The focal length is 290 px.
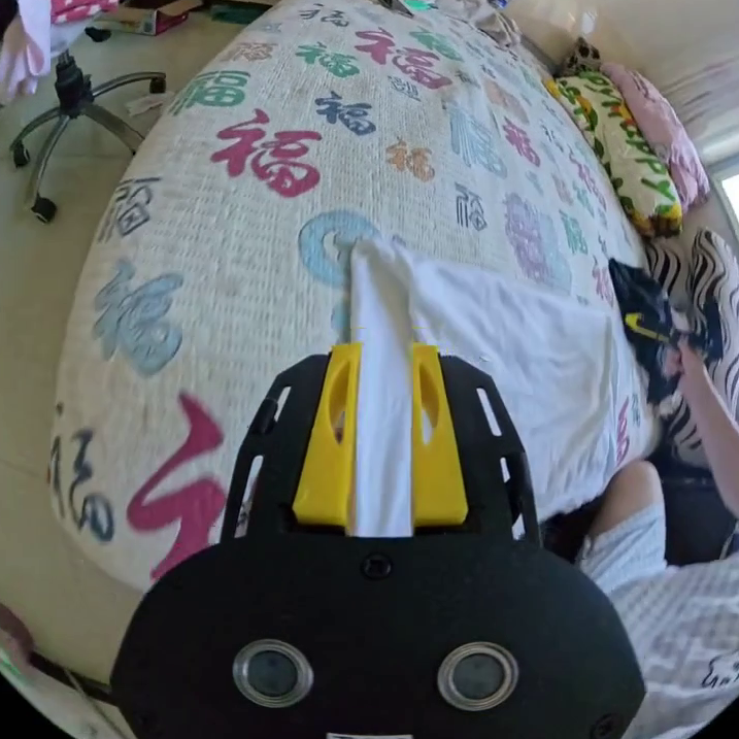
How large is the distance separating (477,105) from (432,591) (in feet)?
2.063

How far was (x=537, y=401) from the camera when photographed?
12.39 inches

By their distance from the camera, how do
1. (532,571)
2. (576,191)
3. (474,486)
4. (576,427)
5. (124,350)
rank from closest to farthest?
(532,571) → (474,486) → (124,350) → (576,427) → (576,191)

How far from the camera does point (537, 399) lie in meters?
0.314

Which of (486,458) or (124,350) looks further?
(124,350)

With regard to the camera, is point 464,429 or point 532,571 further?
point 464,429

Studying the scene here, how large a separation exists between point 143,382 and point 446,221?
0.322 m

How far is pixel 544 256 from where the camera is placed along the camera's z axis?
36.7 cm

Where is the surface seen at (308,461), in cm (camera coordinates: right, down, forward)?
(-1.7, 2.5, 7.6)

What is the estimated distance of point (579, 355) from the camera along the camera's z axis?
37.6cm

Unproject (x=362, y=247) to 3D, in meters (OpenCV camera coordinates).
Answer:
(-0.007, -0.105, 0.237)

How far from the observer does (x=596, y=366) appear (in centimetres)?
39.4

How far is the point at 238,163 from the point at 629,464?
0.887 metres

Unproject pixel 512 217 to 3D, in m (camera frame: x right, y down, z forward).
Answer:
(0.205, -0.213, 0.344)

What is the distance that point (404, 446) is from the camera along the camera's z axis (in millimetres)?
234

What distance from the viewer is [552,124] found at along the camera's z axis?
534mm

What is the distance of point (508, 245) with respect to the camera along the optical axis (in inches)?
13.02

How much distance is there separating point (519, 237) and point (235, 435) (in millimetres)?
411

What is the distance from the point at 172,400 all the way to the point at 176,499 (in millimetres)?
64

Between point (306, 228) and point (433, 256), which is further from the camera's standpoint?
point (433, 256)

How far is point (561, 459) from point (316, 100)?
547 millimetres

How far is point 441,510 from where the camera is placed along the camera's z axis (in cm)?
6.3

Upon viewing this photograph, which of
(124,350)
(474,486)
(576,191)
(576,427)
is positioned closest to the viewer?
(474,486)
